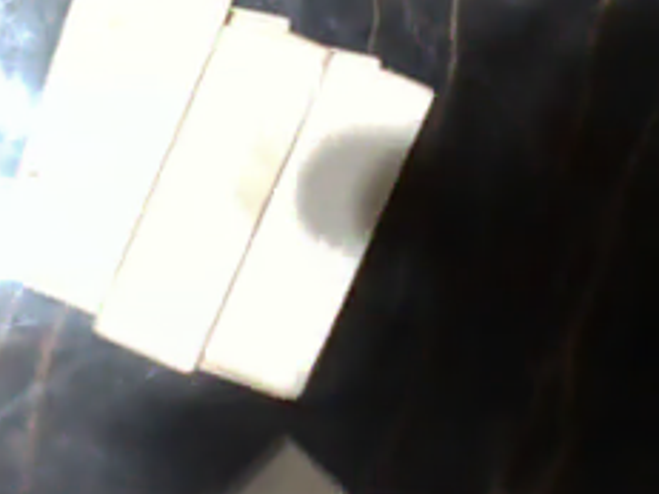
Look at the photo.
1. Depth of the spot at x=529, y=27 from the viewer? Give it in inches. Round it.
About 15 inches from the camera.
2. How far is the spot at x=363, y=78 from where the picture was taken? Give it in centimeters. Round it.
I'd say 29 centimeters.
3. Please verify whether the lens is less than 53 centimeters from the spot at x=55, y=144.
yes
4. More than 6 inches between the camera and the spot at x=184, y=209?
yes
